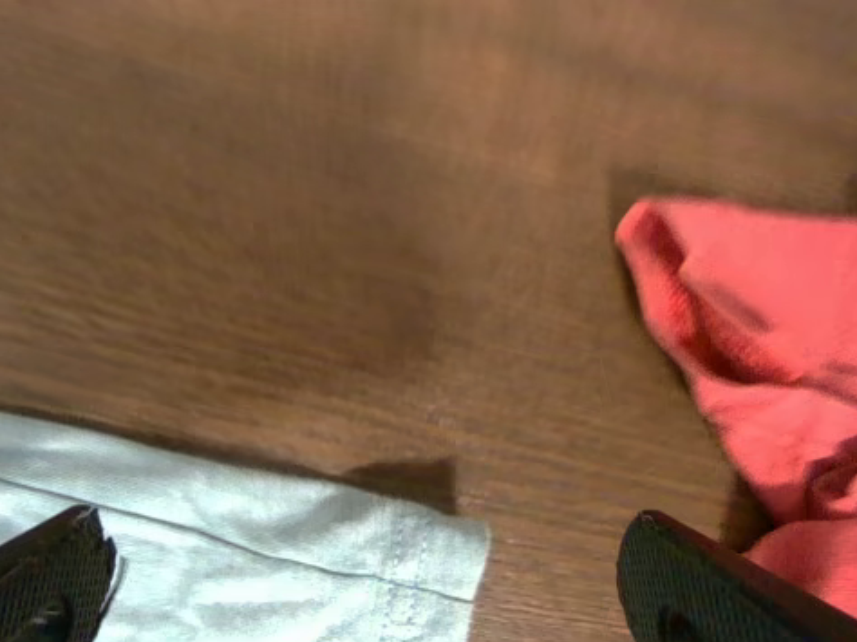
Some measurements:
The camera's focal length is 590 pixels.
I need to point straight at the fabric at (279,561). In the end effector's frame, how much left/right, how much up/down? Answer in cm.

2.0 left, 3.7 down

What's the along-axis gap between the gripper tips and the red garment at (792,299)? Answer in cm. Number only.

9.1

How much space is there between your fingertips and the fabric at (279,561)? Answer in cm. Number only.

5.1

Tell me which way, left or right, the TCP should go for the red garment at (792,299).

right

